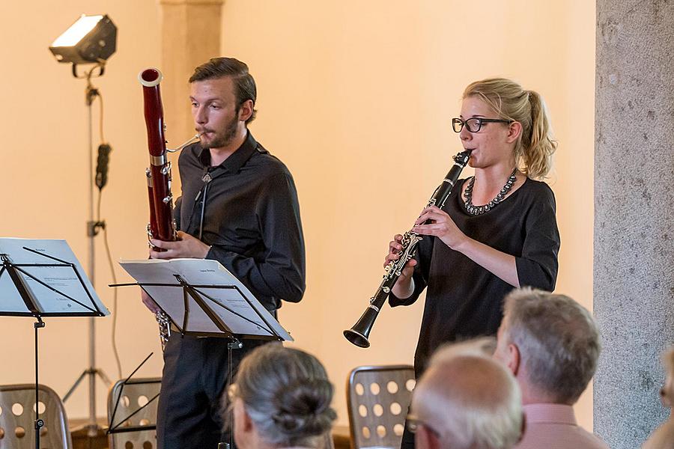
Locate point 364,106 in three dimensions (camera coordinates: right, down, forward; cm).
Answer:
(15, -66, 1090)

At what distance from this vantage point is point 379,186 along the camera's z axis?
423 inches

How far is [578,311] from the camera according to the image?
409 centimetres

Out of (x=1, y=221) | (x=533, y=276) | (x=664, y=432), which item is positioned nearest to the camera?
(x=664, y=432)

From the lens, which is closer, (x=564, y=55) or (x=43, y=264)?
(x=43, y=264)

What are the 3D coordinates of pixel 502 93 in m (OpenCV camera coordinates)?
(0.50, -0.40, 5.92)

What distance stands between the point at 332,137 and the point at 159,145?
5432 mm

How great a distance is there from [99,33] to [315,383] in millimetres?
7509

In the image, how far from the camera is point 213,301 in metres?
5.69

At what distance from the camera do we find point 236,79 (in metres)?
6.53

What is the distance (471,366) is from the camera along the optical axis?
9.78 ft

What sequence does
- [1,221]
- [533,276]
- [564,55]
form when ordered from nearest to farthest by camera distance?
[533,276] < [564,55] < [1,221]

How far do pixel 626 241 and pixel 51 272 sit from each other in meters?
1.76

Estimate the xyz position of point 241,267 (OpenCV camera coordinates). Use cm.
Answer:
(-30, 14, 625)

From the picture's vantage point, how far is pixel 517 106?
592cm

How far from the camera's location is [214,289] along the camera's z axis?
18.3 ft

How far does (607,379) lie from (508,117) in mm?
876

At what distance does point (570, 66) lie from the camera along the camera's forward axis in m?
8.97

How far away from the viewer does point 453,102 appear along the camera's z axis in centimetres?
1001

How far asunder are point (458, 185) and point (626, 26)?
73cm

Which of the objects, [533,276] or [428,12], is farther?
[428,12]

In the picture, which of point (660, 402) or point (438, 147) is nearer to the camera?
point (660, 402)

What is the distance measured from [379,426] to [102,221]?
4.50 meters
